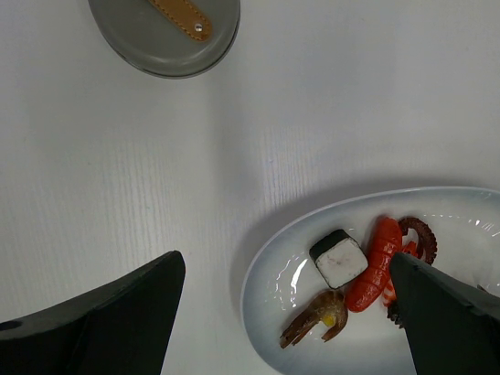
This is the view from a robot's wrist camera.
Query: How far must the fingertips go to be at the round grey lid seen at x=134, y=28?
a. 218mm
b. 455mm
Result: a. 218mm
